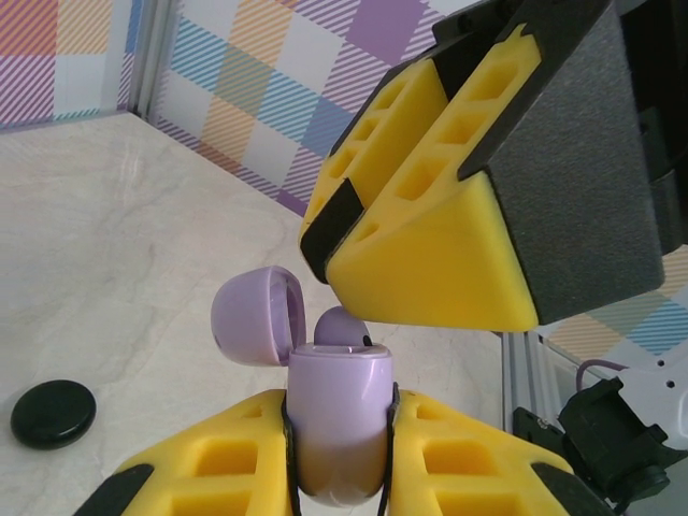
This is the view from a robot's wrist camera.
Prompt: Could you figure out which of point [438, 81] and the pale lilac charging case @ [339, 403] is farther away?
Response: point [438, 81]

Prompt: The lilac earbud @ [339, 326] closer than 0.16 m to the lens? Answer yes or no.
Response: yes

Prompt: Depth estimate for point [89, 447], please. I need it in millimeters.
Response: 295 mm

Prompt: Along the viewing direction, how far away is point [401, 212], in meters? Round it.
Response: 0.08 m

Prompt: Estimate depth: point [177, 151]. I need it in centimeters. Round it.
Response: 67 cm

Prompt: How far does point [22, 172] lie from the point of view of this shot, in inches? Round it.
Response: 19 in

